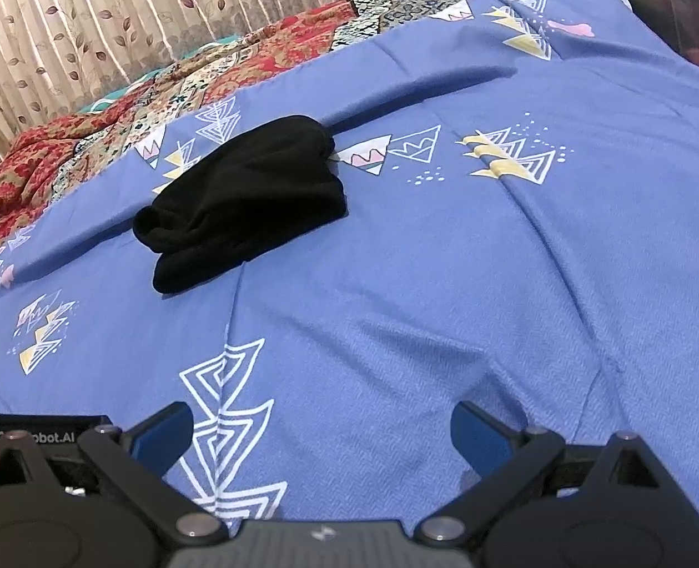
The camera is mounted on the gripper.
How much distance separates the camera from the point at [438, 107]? 50.4 centimeters
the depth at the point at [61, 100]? 113.4 centimeters
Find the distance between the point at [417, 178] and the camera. 38.8 centimeters
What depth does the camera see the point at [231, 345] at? 30.4 centimeters
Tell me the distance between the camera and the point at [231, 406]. 25.6 centimeters
